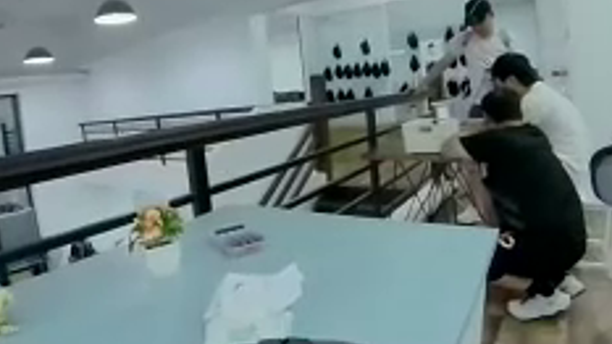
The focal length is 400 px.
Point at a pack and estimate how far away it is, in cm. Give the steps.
Pixel: (250, 308)
Edge pixels: (203, 316), (299, 300)
Size in pixels = √((299 - 203)² + (316 - 300)²) = 97 px
Physical size ≈ 13.4 cm
Depth = focal length × physical size / size in pixels = 400 × 13.4 / 97 = 55.3 cm
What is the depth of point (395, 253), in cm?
75.9
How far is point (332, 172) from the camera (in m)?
4.544
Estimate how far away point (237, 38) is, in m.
4.859
